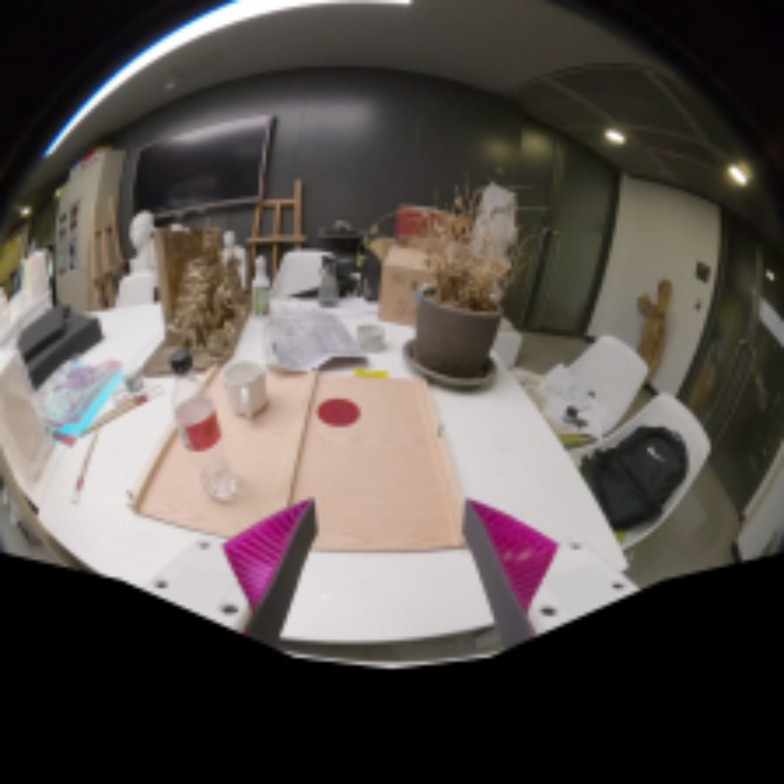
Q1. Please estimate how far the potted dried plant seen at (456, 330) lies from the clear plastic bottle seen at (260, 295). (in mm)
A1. 680 mm

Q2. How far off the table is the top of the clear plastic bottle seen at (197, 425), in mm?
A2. 242 mm

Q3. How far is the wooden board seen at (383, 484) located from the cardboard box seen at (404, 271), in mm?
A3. 746 mm

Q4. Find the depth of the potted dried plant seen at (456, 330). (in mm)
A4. 702 mm

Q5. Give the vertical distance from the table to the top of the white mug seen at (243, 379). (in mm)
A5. 91 mm

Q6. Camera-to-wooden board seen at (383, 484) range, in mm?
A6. 493 mm

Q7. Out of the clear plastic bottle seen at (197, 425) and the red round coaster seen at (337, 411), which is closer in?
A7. the clear plastic bottle

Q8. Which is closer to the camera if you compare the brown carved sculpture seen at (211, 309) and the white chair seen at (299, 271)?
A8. the brown carved sculpture

